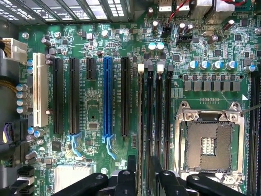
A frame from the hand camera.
How far is the ram at (141, 122) from me, looking through this camera?
Somewhere near 18.4 cm.
Let me know whether the bare CPU socket at (208, 143) exceeds 6.7 cm in width. Answer yes or no.
no
